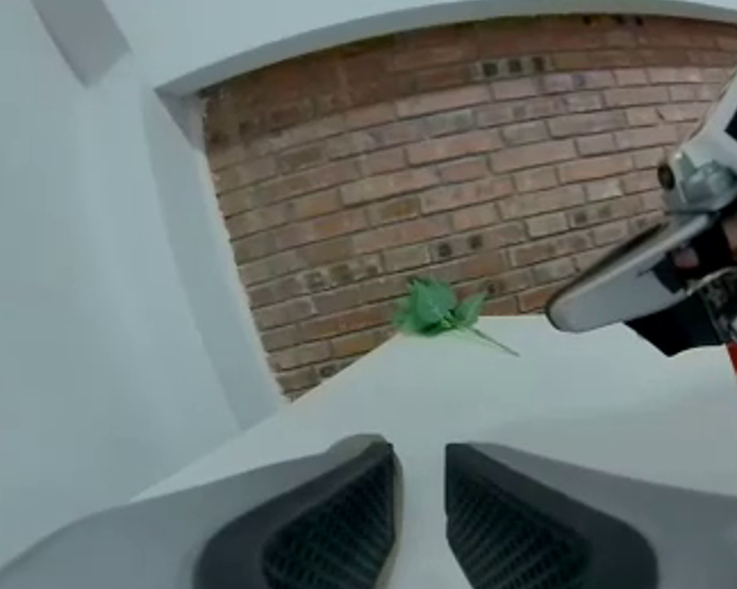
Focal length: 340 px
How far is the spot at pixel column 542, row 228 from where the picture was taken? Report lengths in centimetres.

That's 76.9 centimetres.

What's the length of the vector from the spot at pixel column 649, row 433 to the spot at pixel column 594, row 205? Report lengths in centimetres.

About 68.8 centimetres, straight-line.

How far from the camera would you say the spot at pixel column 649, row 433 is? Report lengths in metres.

Roughly 0.255 metres.

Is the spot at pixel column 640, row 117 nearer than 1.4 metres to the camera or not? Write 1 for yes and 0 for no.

1

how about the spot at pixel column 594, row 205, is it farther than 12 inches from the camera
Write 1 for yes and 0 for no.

1

